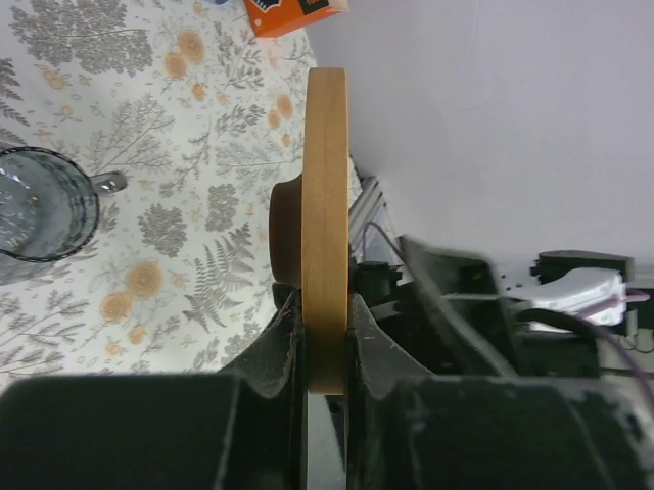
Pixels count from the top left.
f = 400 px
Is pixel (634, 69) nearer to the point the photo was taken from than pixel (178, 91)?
no

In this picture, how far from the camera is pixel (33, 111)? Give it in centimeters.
about 34.2 centimeters

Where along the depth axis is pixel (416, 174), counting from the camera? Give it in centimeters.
about 87.2 centimeters

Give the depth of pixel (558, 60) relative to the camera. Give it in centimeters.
about 64.1 centimeters

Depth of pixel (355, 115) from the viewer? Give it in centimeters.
about 83.3 centimeters

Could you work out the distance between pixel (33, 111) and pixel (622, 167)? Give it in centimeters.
about 86.8 centimeters

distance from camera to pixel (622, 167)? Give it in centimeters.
about 71.6 centimeters

